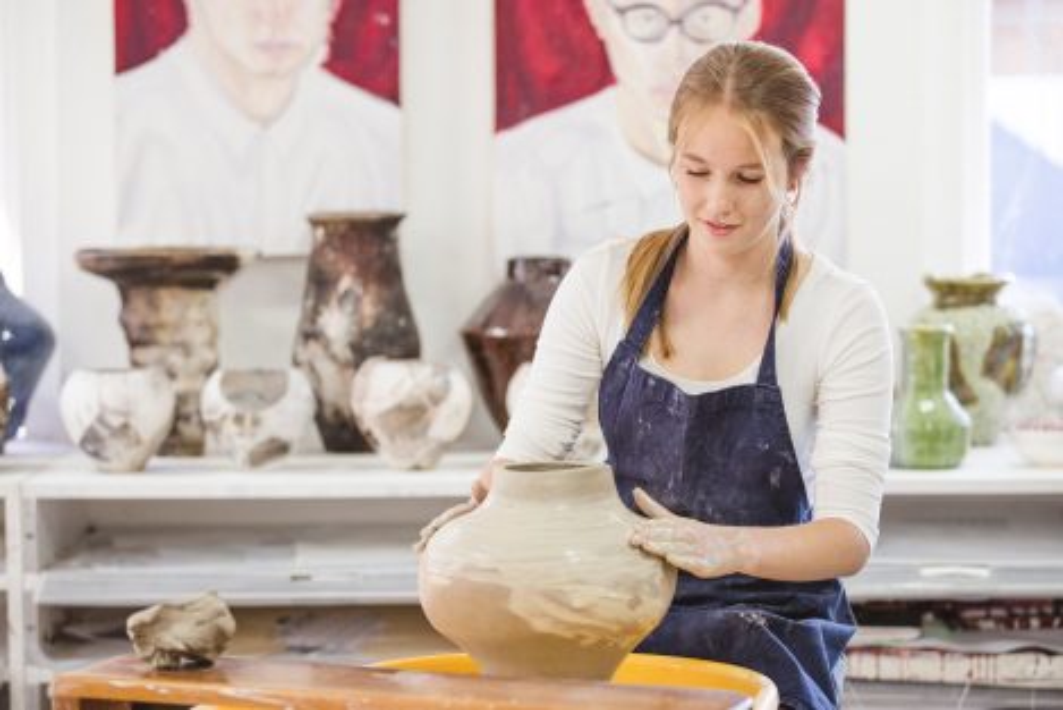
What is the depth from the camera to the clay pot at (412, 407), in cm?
326.4
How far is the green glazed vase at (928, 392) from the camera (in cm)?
327.9
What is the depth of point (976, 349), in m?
3.461
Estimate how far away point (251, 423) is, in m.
3.284
